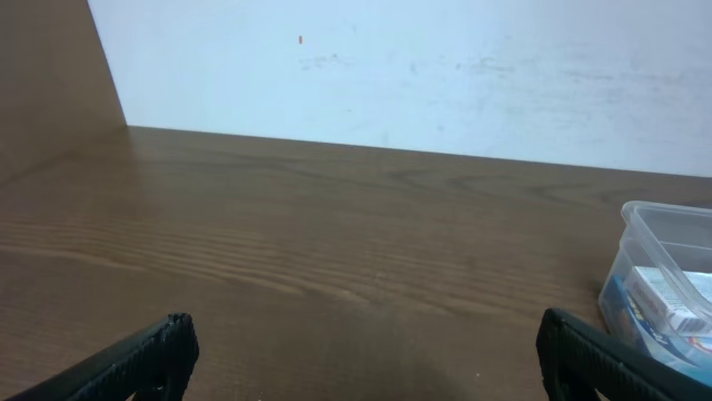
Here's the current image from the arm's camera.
Relative to the gripper, the container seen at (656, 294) is on the right.
The axial distance from the jaws to the container is 13.6 cm.
